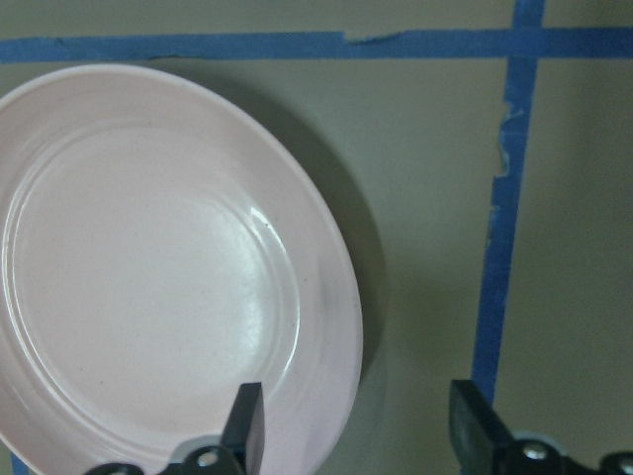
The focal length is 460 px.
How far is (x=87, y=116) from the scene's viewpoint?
0.189 meters

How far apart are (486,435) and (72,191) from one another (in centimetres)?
19.4

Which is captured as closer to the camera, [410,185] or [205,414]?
[410,185]

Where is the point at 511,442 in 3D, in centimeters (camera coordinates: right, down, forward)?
(4.8, 5.1, 11.4)

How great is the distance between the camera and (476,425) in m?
0.129

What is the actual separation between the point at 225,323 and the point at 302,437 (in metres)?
0.060

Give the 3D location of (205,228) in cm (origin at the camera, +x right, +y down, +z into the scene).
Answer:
(-4.9, -0.5, 19.9)

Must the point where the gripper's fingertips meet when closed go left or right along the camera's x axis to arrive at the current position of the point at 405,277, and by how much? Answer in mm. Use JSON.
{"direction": "right", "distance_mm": 23}

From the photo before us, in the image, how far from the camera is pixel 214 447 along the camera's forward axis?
0.114 m

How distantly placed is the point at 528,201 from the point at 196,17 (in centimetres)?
14.9

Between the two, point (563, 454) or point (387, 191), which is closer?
point (563, 454)

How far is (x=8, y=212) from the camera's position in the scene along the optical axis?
8.35 inches

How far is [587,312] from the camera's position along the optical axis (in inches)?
6.85

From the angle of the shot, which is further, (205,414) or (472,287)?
(205,414)

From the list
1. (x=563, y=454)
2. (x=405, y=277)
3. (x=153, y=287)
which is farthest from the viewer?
(x=153, y=287)

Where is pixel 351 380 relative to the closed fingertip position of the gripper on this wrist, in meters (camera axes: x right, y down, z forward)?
(0.000, -0.001, 0.022)

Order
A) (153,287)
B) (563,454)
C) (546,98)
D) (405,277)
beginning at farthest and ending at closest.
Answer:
(153,287), (405,277), (546,98), (563,454)

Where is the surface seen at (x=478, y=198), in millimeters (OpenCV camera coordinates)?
(60, -16, 174)

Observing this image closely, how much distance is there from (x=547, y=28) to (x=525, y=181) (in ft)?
0.174

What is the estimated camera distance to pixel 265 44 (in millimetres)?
180

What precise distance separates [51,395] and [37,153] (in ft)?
0.398

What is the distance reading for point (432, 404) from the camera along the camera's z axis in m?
0.196

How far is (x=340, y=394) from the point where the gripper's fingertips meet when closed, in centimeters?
2.6

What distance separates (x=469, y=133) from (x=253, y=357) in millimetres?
131

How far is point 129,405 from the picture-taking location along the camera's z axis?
0.749 feet

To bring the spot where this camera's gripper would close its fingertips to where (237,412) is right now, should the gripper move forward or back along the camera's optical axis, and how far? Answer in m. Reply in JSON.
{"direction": "back", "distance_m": 0.028}

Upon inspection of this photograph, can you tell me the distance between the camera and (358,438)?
8.19 inches
